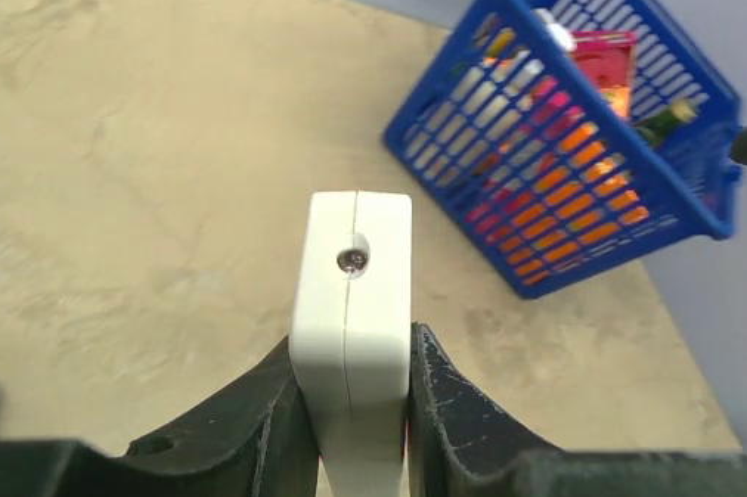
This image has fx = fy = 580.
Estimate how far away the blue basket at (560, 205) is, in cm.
47.1
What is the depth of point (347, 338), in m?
0.09
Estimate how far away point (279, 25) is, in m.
0.58
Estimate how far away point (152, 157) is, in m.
0.42
